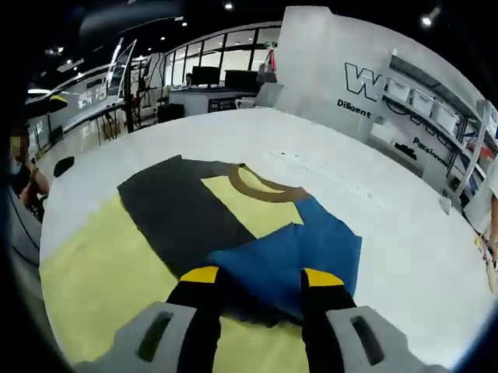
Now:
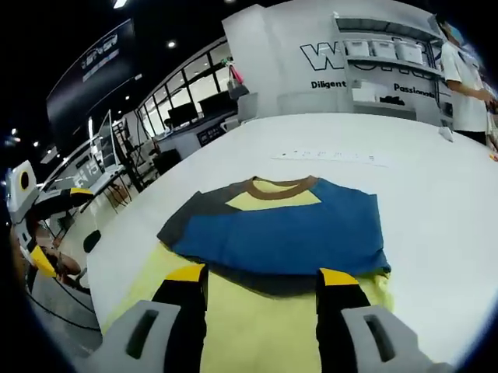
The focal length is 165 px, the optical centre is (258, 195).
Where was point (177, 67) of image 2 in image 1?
[222, 29]
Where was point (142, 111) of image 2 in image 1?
[170, 57]
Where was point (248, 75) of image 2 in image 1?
[283, 66]
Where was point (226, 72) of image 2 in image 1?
[264, 54]
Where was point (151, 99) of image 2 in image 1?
[183, 49]
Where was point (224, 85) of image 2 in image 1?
[256, 66]
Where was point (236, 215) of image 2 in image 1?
[205, 197]
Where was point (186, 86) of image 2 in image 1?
[221, 51]
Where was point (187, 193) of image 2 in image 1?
[168, 152]
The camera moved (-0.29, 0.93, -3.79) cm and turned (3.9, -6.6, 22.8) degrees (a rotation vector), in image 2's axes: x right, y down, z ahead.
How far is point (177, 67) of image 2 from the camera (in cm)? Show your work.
Same point in image 1: (222, 29)
Lens distortion: too large to triangulate
Depth by eye: about 295.0 cm
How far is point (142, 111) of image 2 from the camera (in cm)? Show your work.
Same point in image 1: (170, 57)
Lens distortion: too large to triangulate
Depth by eye: about 446.6 cm
